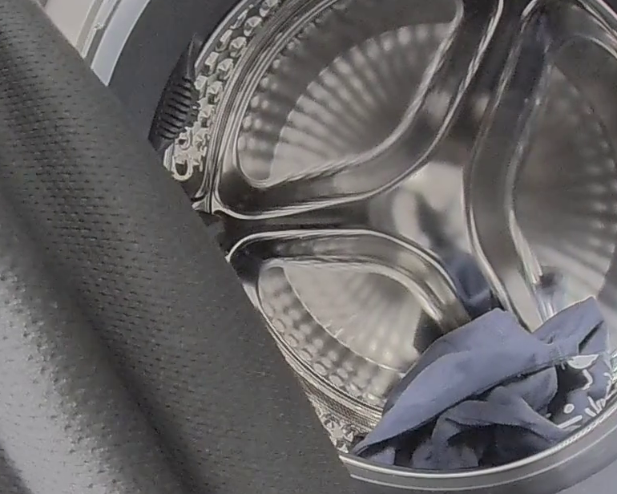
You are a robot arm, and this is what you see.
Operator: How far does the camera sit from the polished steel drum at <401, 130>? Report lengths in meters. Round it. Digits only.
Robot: 0.42
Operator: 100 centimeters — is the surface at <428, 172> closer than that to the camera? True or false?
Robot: true
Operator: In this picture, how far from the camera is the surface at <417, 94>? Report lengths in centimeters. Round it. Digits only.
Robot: 41
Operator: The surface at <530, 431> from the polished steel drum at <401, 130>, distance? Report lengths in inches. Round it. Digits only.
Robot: 11
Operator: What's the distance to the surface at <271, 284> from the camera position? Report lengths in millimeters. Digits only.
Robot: 514
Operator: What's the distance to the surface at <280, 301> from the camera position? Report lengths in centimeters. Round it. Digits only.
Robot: 51
